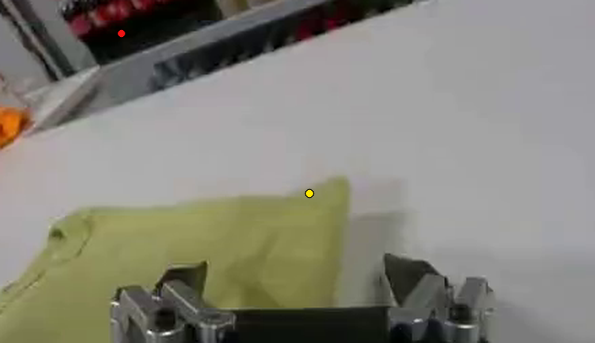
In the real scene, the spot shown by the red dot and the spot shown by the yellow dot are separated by 108 centimeters, point to point.
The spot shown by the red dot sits 119 centimeters from the camera.
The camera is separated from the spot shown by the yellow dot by 31 centimeters.
